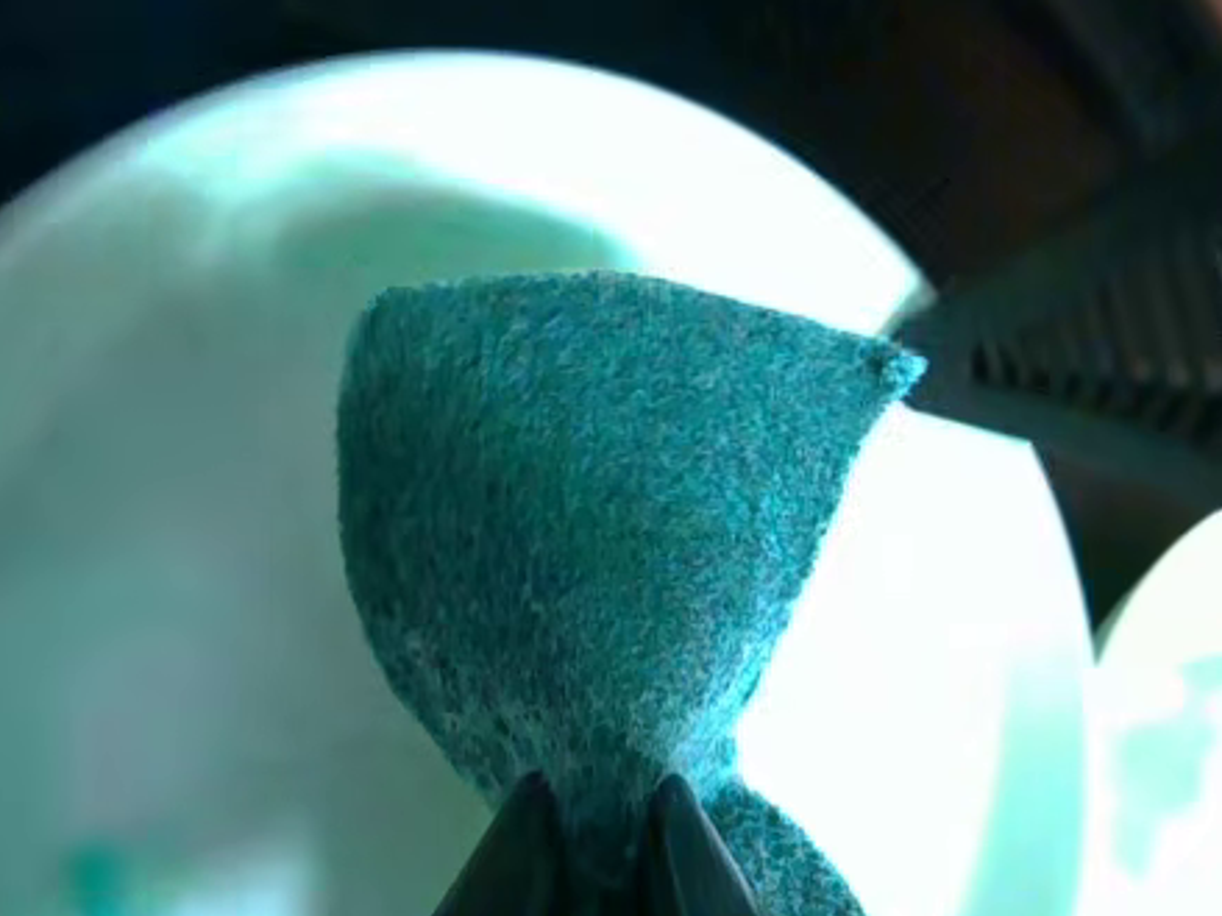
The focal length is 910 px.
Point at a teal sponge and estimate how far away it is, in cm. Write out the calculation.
Location: (608, 421)
Edge pixels: (340, 482), (758, 673)
Span in pixels = √((758 − 340)² + (673 − 482)²) = 460 px
True span ≈ 5.1 cm
Distance from the camera = focal length × true span / span in pixels = 910 × 5.1 / 460 = 10.1 cm
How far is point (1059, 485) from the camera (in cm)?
19.2
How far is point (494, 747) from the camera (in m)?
0.093
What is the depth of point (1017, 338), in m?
0.144
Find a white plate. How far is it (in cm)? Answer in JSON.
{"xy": [87, 789], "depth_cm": 11.2}
